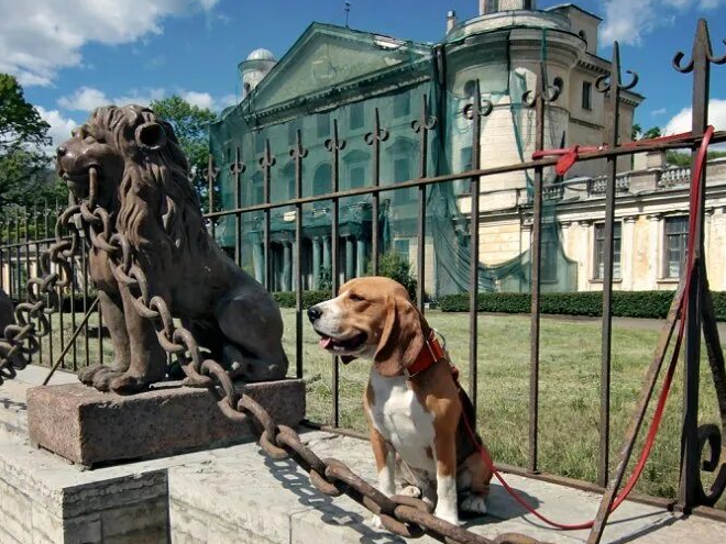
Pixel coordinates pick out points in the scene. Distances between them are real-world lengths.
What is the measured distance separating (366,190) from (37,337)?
251 centimetres

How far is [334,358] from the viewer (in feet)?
10.3

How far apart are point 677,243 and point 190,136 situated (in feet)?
127

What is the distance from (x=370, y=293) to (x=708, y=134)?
132 cm

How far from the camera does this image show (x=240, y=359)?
386cm

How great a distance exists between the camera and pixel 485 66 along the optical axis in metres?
31.2

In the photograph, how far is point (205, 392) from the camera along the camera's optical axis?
349cm

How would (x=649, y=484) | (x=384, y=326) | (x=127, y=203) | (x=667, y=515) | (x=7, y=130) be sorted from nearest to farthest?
(x=384, y=326)
(x=667, y=515)
(x=127, y=203)
(x=649, y=484)
(x=7, y=130)

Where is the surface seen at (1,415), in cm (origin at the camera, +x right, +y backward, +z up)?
(-258, -470, -103)

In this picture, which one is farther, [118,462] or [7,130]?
[7,130]

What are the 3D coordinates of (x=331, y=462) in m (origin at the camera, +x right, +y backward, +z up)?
(-0.09, -1.89, -0.54)

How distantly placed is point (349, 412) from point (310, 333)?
9.25 meters

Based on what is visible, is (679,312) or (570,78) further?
(570,78)

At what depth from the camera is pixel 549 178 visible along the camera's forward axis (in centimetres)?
2365

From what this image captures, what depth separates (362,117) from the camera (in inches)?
1186

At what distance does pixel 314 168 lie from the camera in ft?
105

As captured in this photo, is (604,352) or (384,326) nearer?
(384,326)

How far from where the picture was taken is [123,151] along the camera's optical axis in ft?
11.2

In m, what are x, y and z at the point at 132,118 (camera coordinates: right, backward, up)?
(-1.15, -3.44, 0.76)

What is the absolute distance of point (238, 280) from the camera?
154 inches

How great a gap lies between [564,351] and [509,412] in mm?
6170

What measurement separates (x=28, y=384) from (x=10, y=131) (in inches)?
1203

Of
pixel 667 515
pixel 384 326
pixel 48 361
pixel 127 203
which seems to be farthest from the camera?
pixel 48 361
